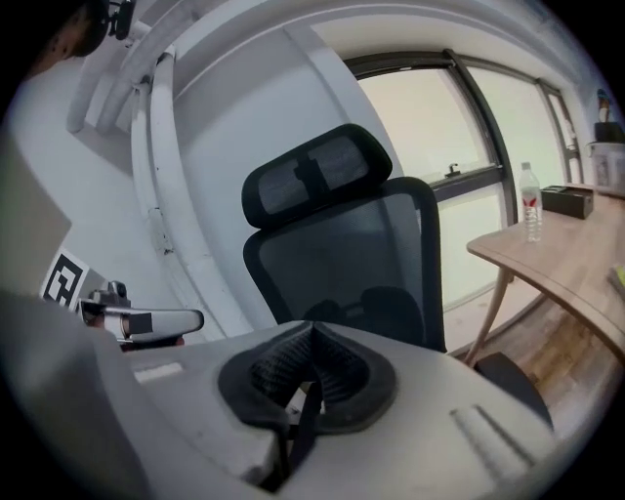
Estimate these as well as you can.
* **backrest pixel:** [352, 260]
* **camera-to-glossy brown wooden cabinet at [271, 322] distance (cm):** No glossy brown wooden cabinet in view
